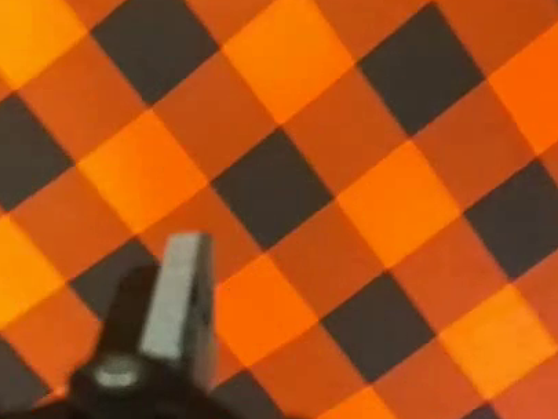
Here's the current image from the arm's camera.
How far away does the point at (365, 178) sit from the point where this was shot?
The camera is 42.4 cm from the point at (365, 178).

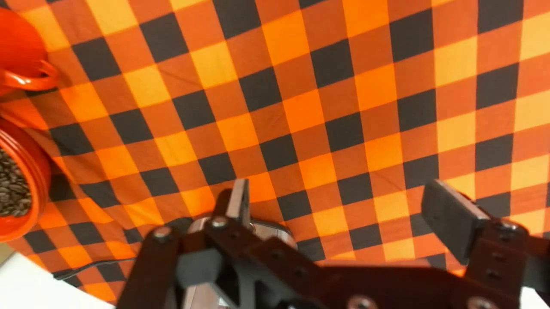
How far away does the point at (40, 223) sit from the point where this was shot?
The camera is 45.1 cm from the point at (40, 223).

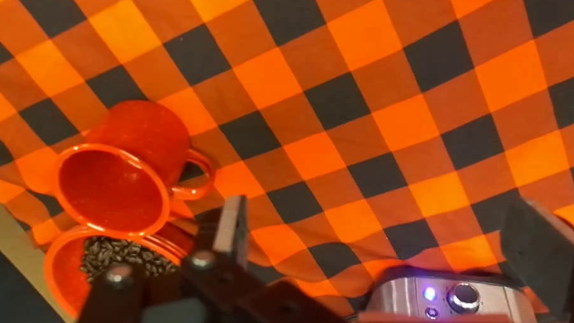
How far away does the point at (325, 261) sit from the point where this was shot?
The camera is 46.7 cm from the point at (325, 261).

